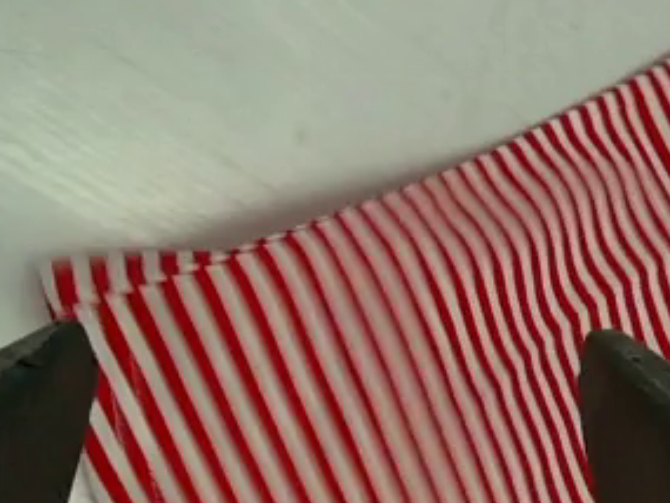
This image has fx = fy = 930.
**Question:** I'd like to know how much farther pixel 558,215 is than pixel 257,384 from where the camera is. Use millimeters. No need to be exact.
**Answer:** 53

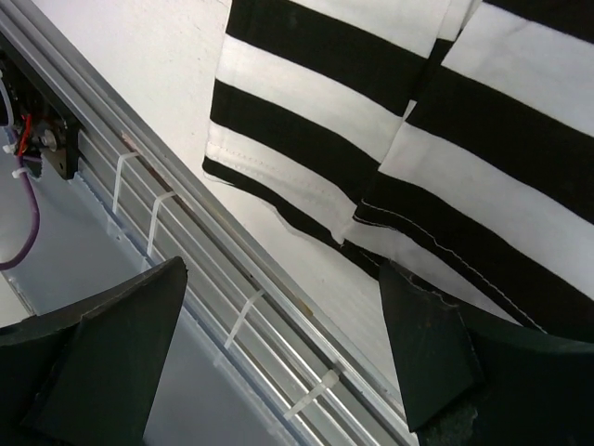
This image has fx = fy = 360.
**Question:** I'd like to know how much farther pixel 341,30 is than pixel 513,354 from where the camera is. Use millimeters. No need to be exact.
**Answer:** 71

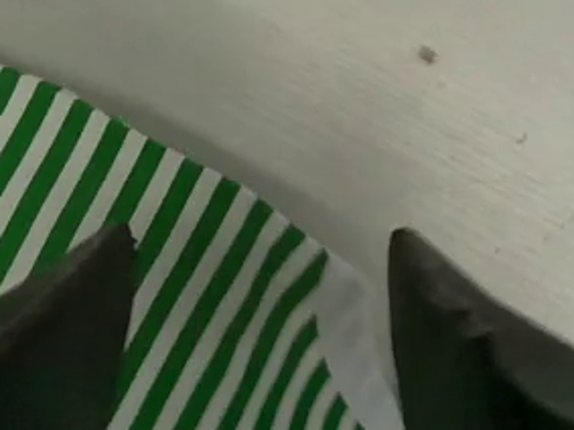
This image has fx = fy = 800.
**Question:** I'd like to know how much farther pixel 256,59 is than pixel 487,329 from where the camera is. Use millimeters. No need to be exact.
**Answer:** 179

